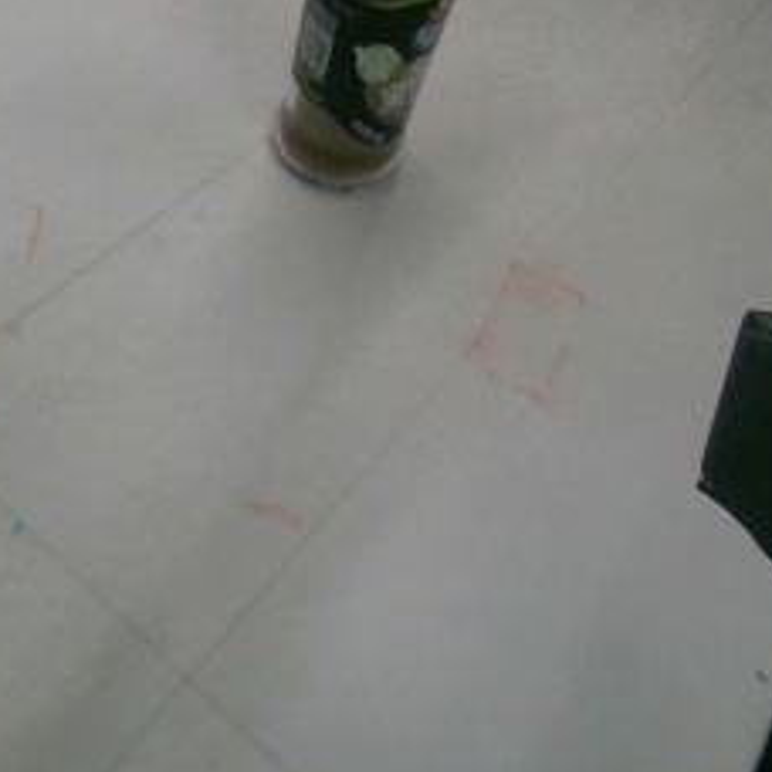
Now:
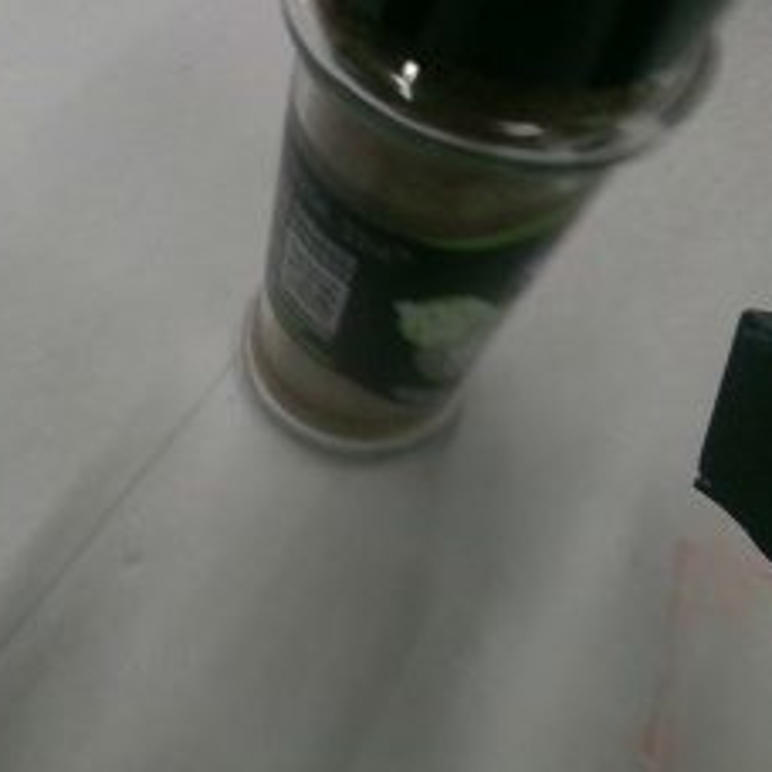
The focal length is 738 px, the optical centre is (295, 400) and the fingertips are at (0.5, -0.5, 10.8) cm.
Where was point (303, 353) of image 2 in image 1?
[308, 101]
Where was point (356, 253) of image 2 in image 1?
[337, 15]
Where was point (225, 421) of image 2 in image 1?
[254, 166]
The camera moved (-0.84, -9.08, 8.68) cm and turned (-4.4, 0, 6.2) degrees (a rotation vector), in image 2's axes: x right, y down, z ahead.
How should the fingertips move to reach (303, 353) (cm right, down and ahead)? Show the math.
In image 1: (308, 101)
Lens distortion: small
Without the rotation = (308, 101) rotated by (4.4, 0, -6.2) degrees = (272, 33)
Shift in y = 33 - 353 = -320 px
Pixels from centre = 33 - 400 = -367 px
Depth = (focal length * move down - pixels from centre * move ahead) / shift = (738 * (-9.08) - (-367) * 8.68) / (-320) = (-6701.04 - (-3185.56)) / (-320) = -3515.48 / (-320) = 11.0 cm
Right of the camera = (x - centre x) * depth / focal length = (303 - 295) * 11.0 / 738 = 0.1 cm
Down from the camera = (y - centre y) * depth / focal length = (353 - 400) * 11.0 / 738 = -0.7 cm
Offset = (right, down, depth) - fingertips = (0.1, -0.7, 11.0) - (0.5, -0.5, 10.8) = (-0.4, -0.2, 0.2) cm
Between the fingers? yes
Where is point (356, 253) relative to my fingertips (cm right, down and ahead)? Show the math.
In image 1: (337, 15)
Lens distortion: small
Without the rotation = (337, 15) rotated by (4.4, 0, -6.2) degrees = (292, -63)
Shift in y = -63 - 253 = -316 px
Pixels from centre = -63 - 400 = -463 px
Depth = (focal length * move down - pixels from centre * move ahead) / shift = (738 * (-9.08) - (-463) * 8.68) / (-316) = (-6701.04 - (-4018.84)) / (-316) = -2682.2 / (-316) = 8.5 cm
Right of the camera = (x - centre x) * depth / focal length = (356 - 295) * 8.5 / 738 = 0.7 cm
Down from the camera = (y - centre y) * depth / focal length = (253 - 400) * 8.5 / 738 = -1.7 cm
Offset = (right, down, depth) - fingertips = (0.7, -1.7, 8.5) - (0.5, -0.5, 10.8) = (0.2, -1.2, -2.3) cm
Between the fingers? no
